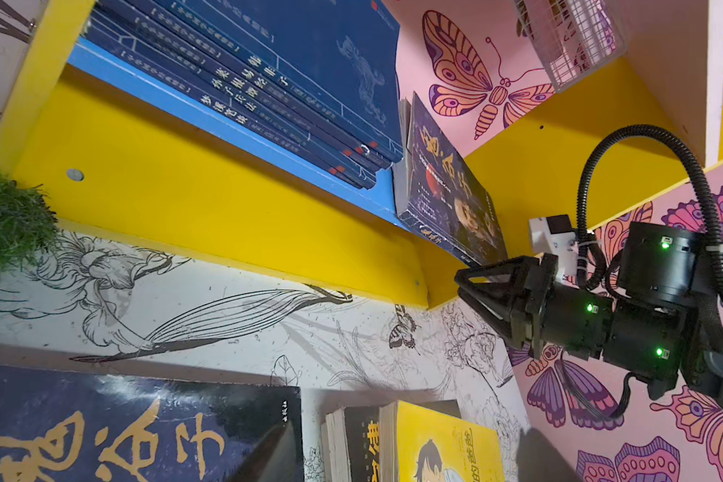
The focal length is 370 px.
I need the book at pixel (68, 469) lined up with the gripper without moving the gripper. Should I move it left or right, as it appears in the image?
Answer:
right
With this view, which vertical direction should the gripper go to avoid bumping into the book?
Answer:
up
